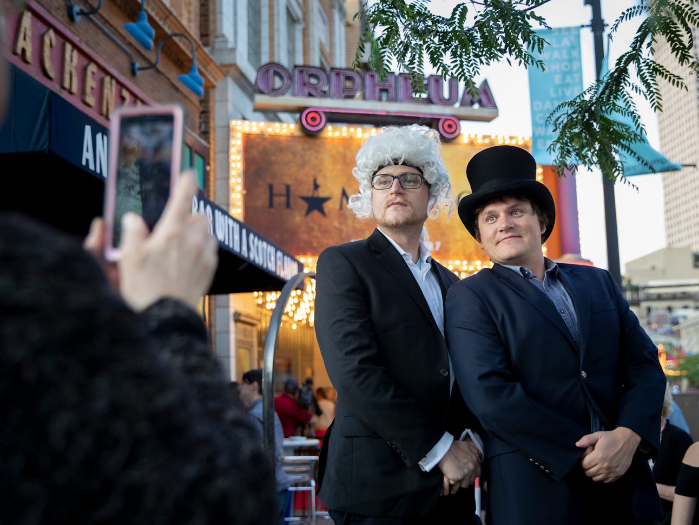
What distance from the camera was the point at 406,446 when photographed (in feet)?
9.23

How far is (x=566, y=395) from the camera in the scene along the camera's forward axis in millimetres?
2937

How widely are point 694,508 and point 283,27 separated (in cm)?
2009

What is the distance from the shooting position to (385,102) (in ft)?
61.9

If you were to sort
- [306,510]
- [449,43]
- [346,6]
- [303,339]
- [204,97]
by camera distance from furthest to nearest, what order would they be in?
[346,6] → [303,339] → [204,97] → [306,510] → [449,43]

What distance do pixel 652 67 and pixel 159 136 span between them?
4.64 m

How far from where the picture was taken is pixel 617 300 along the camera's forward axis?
334 cm

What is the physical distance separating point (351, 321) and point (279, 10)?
20161mm

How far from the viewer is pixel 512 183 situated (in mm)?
3336

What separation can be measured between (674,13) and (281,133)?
13227 millimetres

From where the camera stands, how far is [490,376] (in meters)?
2.91

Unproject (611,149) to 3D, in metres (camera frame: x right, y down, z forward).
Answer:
(1.87, -0.81, 5.36)

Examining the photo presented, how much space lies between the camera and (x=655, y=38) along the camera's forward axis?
17.3 feet

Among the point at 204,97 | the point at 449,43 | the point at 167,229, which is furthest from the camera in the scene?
the point at 204,97

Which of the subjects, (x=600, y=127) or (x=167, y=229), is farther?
(x=600, y=127)

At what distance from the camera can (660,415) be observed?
118 inches

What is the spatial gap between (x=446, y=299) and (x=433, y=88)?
1690 cm

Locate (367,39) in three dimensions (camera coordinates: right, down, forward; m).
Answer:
(0.12, -1.51, 5.10)

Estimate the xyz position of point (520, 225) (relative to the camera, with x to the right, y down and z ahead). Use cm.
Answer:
(77, -16, 337)

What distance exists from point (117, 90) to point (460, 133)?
397 inches

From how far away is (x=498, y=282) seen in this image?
10.7 ft

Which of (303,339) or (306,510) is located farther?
(303,339)

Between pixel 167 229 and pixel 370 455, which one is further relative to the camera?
pixel 370 455
